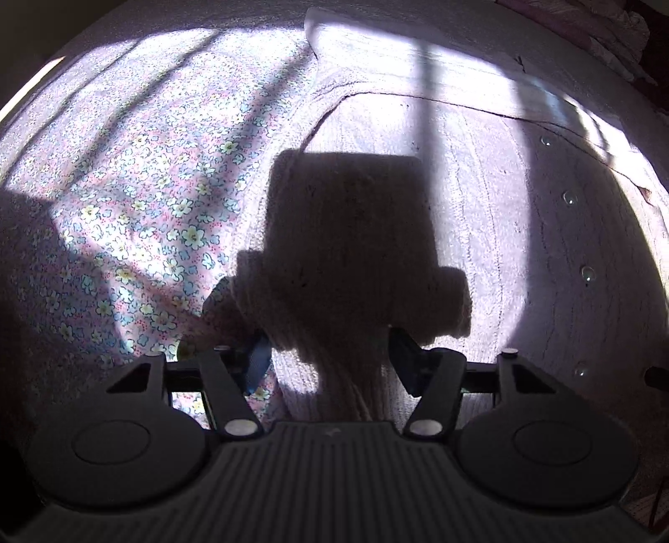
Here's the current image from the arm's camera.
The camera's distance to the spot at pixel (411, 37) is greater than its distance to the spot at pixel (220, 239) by 133 millimeters.
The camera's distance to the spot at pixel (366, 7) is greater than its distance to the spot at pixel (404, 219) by 198 millimeters.
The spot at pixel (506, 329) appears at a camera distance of 147 millimeters.
